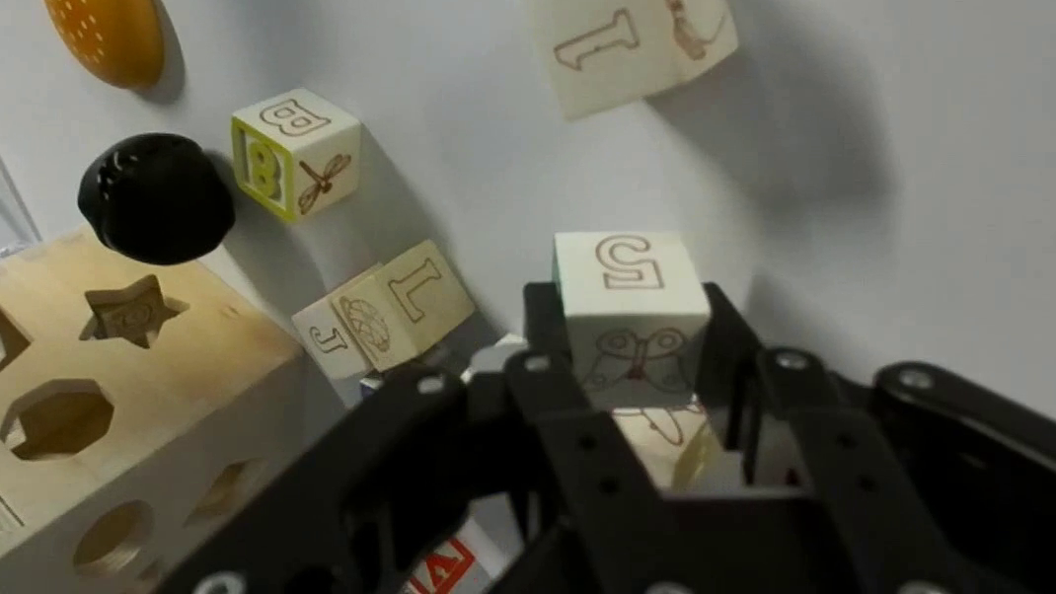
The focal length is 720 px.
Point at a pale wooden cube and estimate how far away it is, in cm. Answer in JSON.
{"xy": [633, 282], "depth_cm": 15.8}
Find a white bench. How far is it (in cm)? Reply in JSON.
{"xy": [974, 82], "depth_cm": 13.5}
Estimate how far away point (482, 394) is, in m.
0.126
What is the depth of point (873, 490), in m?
0.087
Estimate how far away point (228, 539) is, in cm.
8.7
